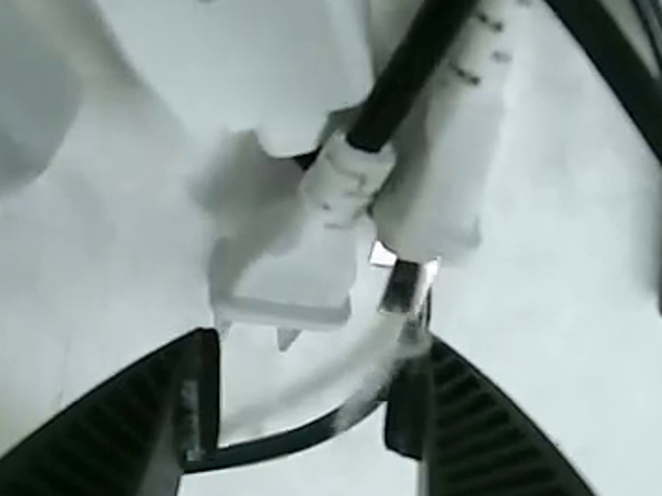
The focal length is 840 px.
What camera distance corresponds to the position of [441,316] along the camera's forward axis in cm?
15.7

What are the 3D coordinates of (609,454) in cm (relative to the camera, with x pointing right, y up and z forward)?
(5.8, -4.3, 18.0)

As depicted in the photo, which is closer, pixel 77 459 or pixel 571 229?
pixel 77 459

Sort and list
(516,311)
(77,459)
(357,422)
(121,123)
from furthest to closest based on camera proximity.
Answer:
(357,422) > (516,311) > (121,123) > (77,459)

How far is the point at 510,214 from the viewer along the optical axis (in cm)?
14.0

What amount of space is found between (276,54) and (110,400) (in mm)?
51

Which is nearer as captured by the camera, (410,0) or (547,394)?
(410,0)

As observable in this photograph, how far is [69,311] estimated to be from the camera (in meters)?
0.162

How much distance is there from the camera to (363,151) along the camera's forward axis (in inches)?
4.65

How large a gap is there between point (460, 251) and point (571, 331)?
0.041 m

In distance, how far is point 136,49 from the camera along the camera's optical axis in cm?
10.2

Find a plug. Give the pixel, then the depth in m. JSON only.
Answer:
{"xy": [287, 281], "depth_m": 0.135}

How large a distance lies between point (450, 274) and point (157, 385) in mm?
58

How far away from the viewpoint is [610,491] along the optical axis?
0.617 feet

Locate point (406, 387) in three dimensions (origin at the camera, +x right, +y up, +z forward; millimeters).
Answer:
(11, -20, 120)

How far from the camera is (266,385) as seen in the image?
0.173m

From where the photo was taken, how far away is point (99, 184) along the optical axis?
14.1 centimetres

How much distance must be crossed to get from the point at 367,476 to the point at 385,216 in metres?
0.086
